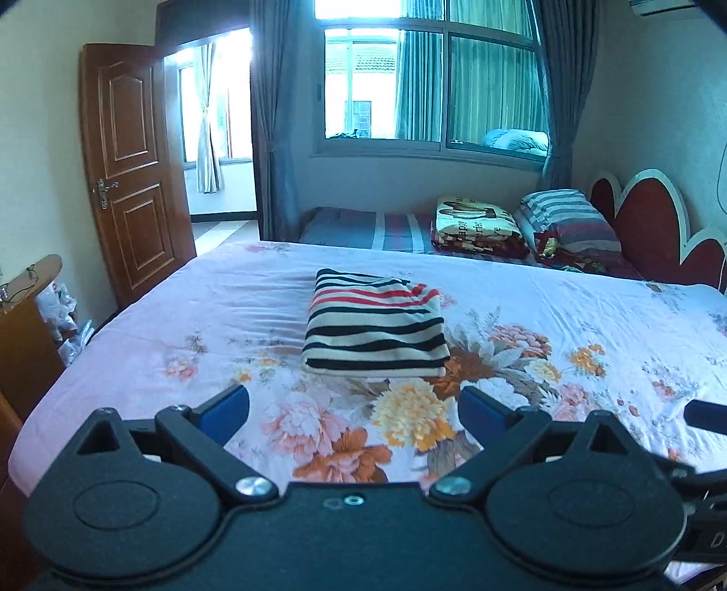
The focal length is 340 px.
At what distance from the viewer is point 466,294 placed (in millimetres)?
759

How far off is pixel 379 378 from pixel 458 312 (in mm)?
265

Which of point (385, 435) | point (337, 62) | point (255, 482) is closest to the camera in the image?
point (255, 482)

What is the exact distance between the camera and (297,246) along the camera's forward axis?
973mm

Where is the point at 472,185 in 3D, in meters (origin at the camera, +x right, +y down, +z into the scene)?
(0.795, -0.833, 2.086)

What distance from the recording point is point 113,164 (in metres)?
1.640

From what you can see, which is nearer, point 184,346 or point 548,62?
point 184,346

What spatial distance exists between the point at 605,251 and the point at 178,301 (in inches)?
75.55

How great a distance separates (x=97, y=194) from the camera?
5.205 feet

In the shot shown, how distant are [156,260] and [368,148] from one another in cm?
175.6

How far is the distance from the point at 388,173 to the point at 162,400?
203.5cm

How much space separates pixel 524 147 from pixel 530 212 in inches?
30.85

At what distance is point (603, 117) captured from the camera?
5.308 feet

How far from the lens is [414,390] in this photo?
495 millimetres

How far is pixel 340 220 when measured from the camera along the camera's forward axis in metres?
2.060

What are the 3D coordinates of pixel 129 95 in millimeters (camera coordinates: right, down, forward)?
(-1524, -1441, 1561)

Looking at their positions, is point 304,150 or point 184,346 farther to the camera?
point 304,150

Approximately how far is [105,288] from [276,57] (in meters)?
1.882

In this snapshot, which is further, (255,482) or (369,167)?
(369,167)

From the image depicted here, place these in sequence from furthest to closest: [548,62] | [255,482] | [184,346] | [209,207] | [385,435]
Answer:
[209,207] → [548,62] → [184,346] → [385,435] → [255,482]

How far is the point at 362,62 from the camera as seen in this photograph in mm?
2708

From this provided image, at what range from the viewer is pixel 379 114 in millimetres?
2975

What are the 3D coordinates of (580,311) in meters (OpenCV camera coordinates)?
(0.537, 0.006, 0.680)
